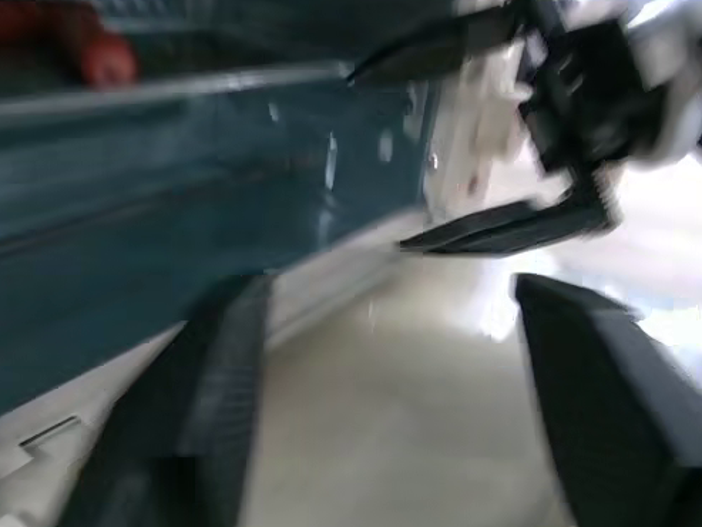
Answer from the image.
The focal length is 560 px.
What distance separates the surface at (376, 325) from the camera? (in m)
Approx. 0.255 metres.
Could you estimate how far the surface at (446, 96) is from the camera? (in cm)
Approx. 31.1 centimetres.
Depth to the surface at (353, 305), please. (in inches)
Approx. 10.6 inches.
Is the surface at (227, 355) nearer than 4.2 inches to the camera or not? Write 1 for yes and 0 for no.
1
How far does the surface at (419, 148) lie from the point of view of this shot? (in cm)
Approx. 33.2 centimetres.
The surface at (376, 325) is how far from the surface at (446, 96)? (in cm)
Approx. 14.0 centimetres.
